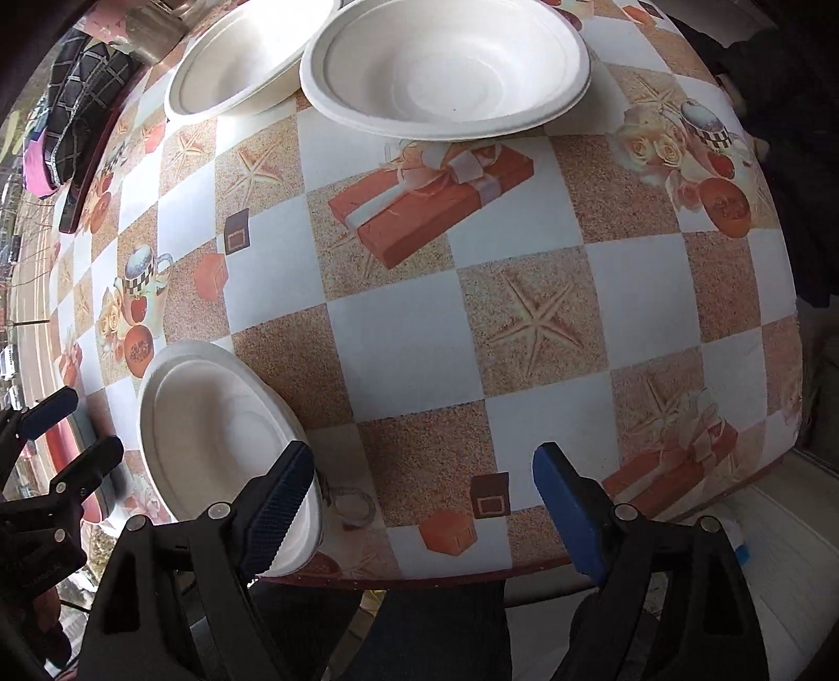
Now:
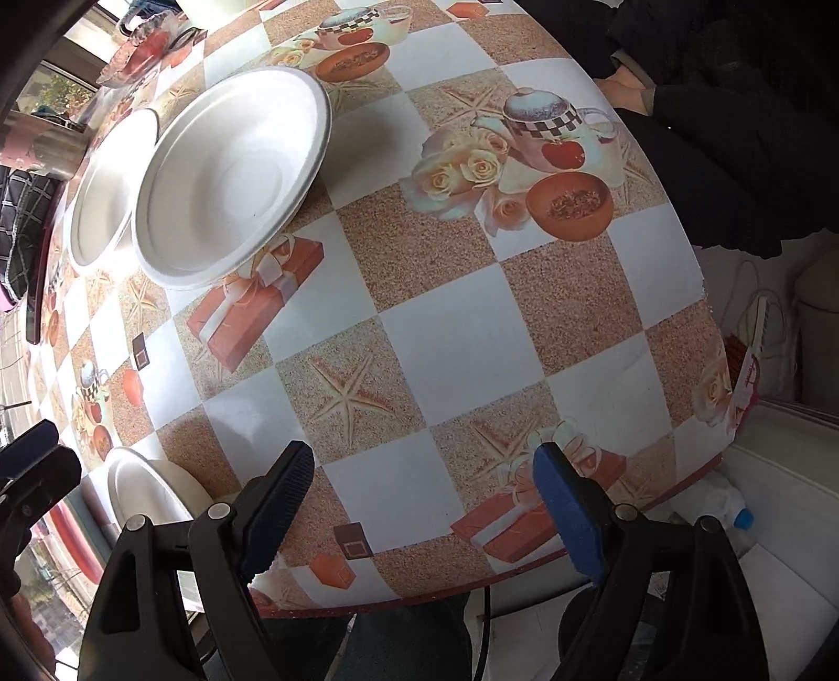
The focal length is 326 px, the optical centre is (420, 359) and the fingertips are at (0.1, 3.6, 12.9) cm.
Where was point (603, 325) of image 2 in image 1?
[739, 311]
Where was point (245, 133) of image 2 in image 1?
[458, 33]
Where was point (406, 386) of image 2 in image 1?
[599, 323]
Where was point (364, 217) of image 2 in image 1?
[576, 152]
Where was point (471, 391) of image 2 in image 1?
[651, 340]
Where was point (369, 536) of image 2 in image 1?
[512, 490]
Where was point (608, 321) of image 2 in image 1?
[742, 309]
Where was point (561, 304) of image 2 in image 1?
[717, 284]
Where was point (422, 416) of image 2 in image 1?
[607, 357]
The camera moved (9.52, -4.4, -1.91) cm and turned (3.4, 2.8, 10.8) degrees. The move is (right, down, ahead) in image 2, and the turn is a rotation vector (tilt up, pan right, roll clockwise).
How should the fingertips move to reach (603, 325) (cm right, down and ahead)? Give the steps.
In image 1: (739, 311)
Lens distortion: too large to triangulate
Depth by eye ~ 17.2 cm
Right of the camera ~ 10.9 cm
Down from the camera ~ -2.0 cm
Offset = (right, down, depth) - fingertips = (10.9, -2.0, 17.2) - (0.1, 3.6, 12.9) = (10.8, -5.6, 4.3) cm
Would closing now pinch that exact spot? no
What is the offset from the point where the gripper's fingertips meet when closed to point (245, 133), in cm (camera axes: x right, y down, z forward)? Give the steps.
In image 1: (458, 33)
Lens distortion: too large to triangulate
Depth by eye ~ 17.3 cm
Right of the camera ~ -13.1 cm
Down from the camera ~ -17.0 cm
Offset = (right, down, depth) - fingertips = (-13.1, -17.0, 17.3) - (0.1, 3.6, 12.9) = (-13.2, -20.6, 4.4) cm
Would closing now pinch that exact spot? no
